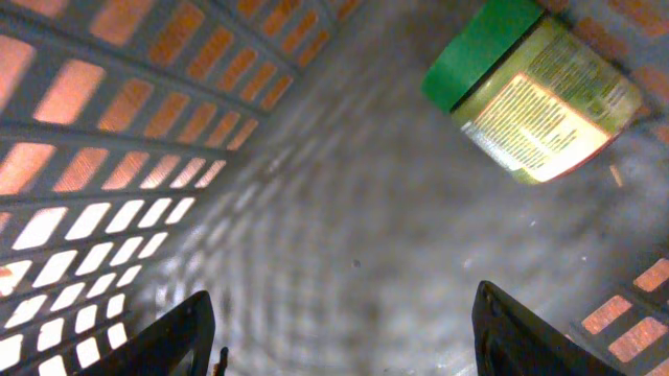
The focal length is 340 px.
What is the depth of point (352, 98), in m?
0.23
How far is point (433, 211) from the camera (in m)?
0.23
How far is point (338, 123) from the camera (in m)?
0.24
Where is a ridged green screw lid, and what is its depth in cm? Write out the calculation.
Pixel: (505, 19)
Edge pixels: (463, 32), (495, 62)
Size in pixels = sqrt((495 - 463)**2 + (62 - 32)**2) = 44 px
Real size ~ 2.0 cm
Depth = focal length * real size / size in pixels = 340 * 2.0 / 44 = 15.5 cm
